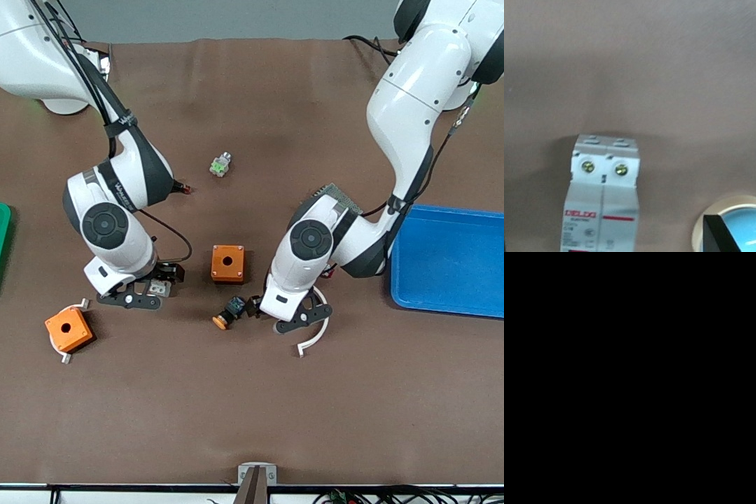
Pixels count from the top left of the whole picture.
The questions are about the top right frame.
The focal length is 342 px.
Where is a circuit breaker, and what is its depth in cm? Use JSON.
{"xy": [600, 225], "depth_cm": 16.3}
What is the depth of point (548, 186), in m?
0.227
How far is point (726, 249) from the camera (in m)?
0.119
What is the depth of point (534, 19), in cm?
20.7
